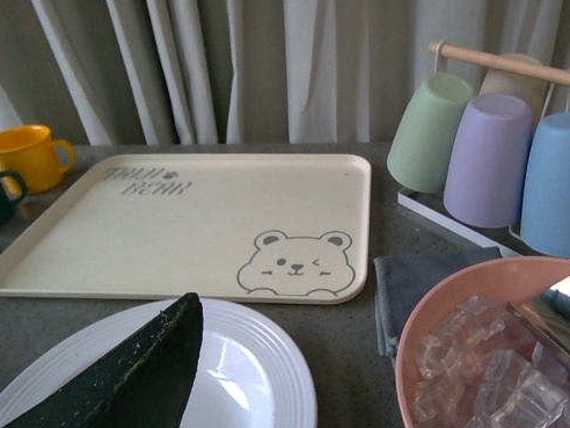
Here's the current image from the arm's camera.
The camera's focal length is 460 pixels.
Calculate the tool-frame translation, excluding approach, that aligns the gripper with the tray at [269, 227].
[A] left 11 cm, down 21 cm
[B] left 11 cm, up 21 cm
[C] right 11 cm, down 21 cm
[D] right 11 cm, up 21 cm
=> A
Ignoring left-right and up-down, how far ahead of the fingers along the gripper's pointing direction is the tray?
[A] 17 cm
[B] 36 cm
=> B
